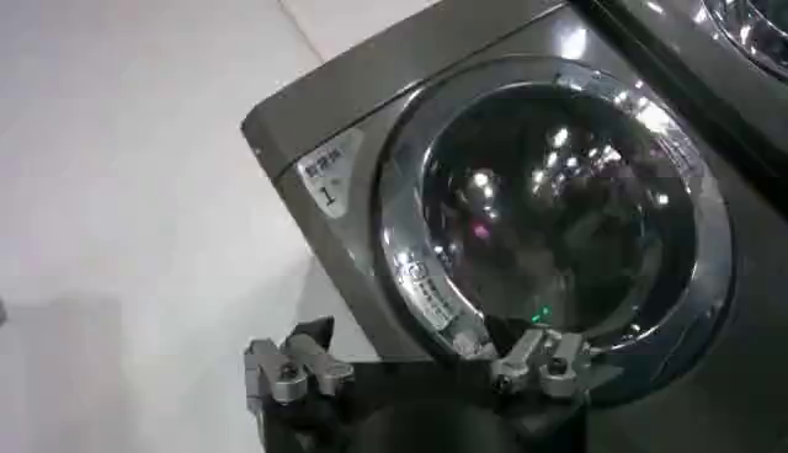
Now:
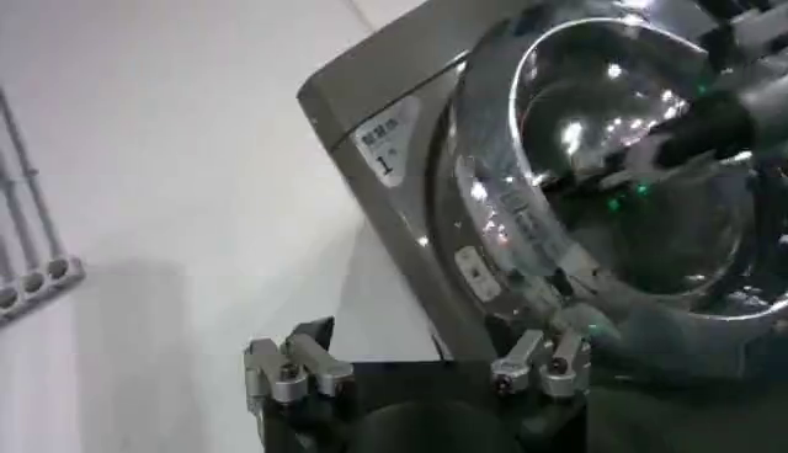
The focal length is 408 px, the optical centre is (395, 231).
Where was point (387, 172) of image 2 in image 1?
[330, 203]
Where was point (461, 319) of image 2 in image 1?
[406, 350]
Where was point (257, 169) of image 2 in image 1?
[206, 198]
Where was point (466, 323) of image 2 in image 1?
[411, 353]
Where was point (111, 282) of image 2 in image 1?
[38, 321]
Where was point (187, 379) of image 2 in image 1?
[124, 425]
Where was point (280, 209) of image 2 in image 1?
[229, 239]
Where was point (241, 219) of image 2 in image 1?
[188, 250]
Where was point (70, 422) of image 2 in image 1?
out of view
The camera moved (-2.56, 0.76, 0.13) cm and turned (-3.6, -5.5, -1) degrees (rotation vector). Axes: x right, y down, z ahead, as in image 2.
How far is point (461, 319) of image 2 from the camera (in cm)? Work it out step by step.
In image 1: (406, 350)
Lens distortion: small
With the camera's turn undone = (406, 350) rotated by (3.6, 5.5, 1) degrees = (443, 324)
Disparity in x = 443 - 461 = -18 px
Pixels from centre = 443 - 395 = 48 px
Depth = (focal length * move right - pixels from centre * move ahead) / disparity = (408 * (-2.56) - 48 * 0.13) / (-18) = (-1044.48 - 6.24) / (-18) = -1050.72 / (-18) = 58.4 cm
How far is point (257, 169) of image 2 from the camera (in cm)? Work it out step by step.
In image 1: (206, 198)
Lens distortion: small
With the camera's turn undone = (206, 198) rotated by (3.6, 5.5, 1) degrees = (251, 171)
Disparity in x = 251 - 257 = -6 px, too small to triangulate
Depth ≈ 147.8 cm
